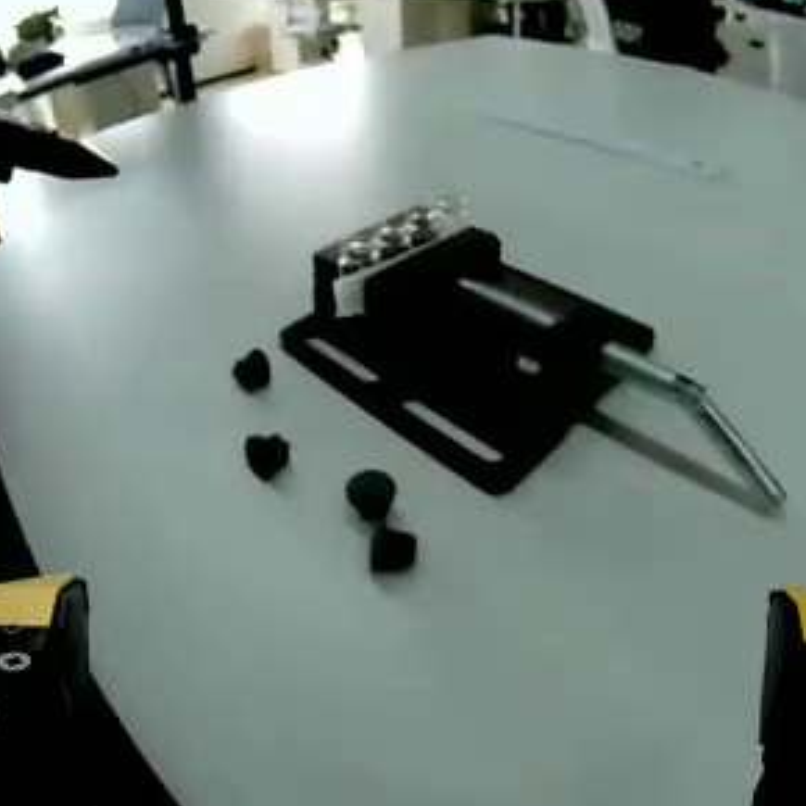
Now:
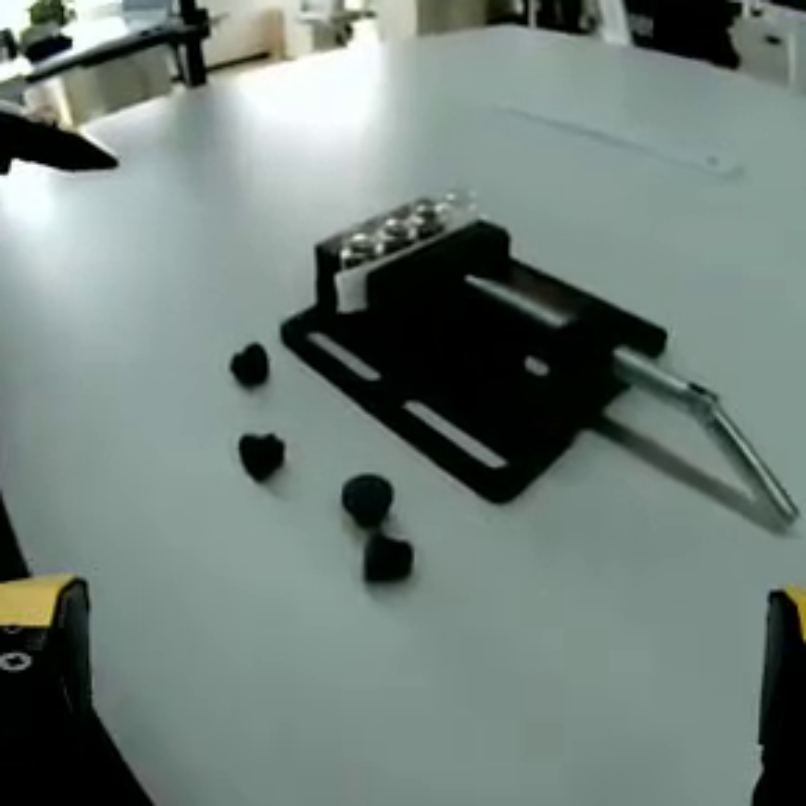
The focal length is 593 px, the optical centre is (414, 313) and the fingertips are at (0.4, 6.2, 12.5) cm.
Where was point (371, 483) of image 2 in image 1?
[375, 478]
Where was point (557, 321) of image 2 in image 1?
[547, 320]
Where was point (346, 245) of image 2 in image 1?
[343, 253]
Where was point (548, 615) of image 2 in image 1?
[548, 601]
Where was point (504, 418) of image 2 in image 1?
[499, 414]
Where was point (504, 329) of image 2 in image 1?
[496, 330]
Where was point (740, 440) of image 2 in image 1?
[728, 429]
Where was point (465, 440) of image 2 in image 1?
[462, 436]
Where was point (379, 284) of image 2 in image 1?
[375, 290]
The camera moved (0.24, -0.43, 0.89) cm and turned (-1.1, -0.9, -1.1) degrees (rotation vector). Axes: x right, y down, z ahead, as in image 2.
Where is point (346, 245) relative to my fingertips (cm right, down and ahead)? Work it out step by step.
Same point in image 1: (343, 253)
Lens distortion: small
Without the rotation = (343, 253) rotated by (1.1, 0.9, 1.1) degrees = (354, 240)
Disparity in x = 354 - 346 = 8 px, too small to triangulate
Estimated depth ~ 27.9 cm
Right of the camera = (x - centre x) * depth / focal length = (346 - 414) * 27.9 / 593 = -3.2 cm
Down from the camera = (y - centre y) * depth / focal length = (245 - 313) * 27.9 / 593 = -3.2 cm
From the fingertips = (right, down, depth) - fingertips = (-3.2, -3.2, 27.9) - (0.4, 6.2, 12.5) = (-3.6, -9.4, 15.4) cm
If I closed now, would that point be between the fingertips? no
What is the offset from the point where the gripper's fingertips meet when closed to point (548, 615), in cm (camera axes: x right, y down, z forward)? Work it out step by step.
Same point in image 1: (548, 601)
Lens distortion: too large to triangulate
Estimated depth ~ 17.5 cm
Right of the camera ~ 4.4 cm
Down from the camera ~ 10.0 cm
From the fingertips = (right, down, depth) - fingertips = (4.4, 10.0, 17.5) - (0.4, 6.2, 12.5) = (4.0, 3.8, 5.0) cm
If I closed now, would that point be between the fingertips? no
